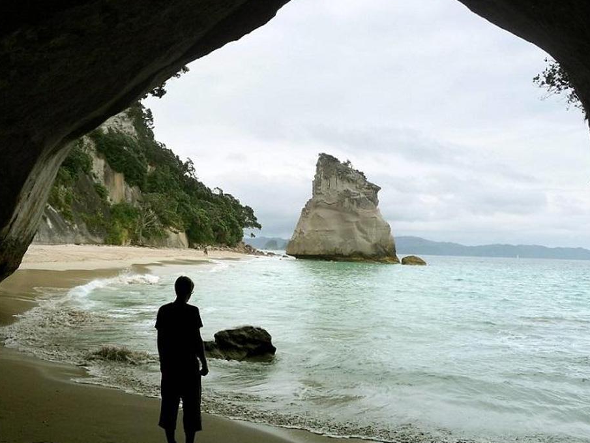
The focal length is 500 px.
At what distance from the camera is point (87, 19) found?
17.4ft

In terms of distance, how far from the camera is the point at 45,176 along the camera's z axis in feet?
32.8

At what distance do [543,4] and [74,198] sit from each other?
1673 inches

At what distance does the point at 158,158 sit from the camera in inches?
2478

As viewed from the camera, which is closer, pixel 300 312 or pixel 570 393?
pixel 570 393

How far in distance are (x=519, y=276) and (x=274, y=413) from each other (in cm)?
7375

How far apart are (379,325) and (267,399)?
9403mm

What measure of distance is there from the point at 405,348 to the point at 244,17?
26.7 ft

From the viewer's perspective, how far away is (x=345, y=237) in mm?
77431

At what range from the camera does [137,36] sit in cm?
610

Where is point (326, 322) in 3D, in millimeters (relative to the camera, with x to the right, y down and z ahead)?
(985, 3190, 15763)

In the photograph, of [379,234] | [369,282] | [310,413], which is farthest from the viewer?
[379,234]

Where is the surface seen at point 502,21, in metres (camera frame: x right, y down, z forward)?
(2.88, -2.77, 6.99)

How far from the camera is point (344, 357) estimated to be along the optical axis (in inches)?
409

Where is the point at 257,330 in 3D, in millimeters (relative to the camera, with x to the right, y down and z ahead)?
(-736, 2155, 9872)

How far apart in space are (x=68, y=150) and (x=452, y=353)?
31.6 feet

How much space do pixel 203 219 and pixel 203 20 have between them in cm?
6014

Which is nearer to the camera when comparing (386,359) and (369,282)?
(386,359)

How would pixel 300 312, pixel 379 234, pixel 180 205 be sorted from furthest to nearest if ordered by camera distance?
pixel 379 234, pixel 180 205, pixel 300 312

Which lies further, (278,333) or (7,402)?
(278,333)

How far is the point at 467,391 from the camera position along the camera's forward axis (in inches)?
320

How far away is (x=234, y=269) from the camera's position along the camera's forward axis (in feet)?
139
